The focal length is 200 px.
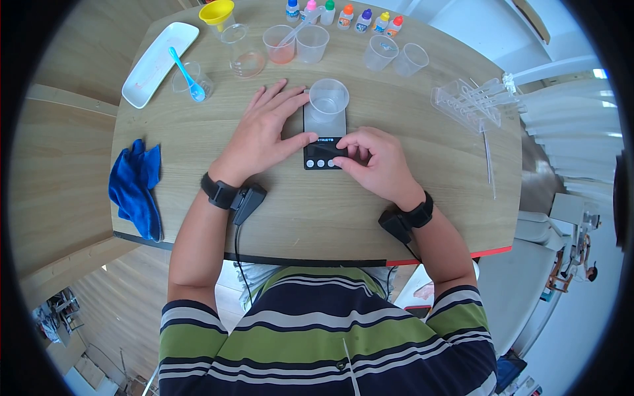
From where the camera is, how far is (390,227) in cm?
32.6

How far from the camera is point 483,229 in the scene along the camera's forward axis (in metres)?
0.38

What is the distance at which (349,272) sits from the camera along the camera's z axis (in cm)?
42.6

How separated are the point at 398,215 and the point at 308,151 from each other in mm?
181

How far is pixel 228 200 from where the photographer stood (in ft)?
0.91

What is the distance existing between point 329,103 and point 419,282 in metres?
0.74

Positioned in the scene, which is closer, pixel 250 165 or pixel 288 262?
pixel 250 165

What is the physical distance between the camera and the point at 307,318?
0.27m

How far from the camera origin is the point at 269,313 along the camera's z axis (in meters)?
0.28

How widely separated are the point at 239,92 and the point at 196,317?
376 mm

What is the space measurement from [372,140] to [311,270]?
0.921 ft

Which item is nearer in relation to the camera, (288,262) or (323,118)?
(323,118)

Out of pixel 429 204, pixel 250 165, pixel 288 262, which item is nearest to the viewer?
pixel 250 165

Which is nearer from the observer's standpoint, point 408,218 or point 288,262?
point 408,218

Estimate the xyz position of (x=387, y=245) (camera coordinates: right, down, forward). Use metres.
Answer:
(0.132, 0.084, 0.365)

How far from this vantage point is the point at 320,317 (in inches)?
10.88

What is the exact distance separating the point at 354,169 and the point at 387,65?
0.776ft

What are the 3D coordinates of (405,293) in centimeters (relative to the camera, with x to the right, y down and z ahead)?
(35.0, 37.5, 70.3)

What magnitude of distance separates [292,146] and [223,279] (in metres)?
1.10

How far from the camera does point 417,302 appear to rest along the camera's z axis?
714mm

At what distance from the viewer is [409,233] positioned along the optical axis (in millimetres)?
348

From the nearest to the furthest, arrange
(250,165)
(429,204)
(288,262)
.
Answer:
(250,165) → (429,204) → (288,262)

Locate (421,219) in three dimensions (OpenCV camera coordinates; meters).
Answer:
(0.167, 0.030, 0.301)
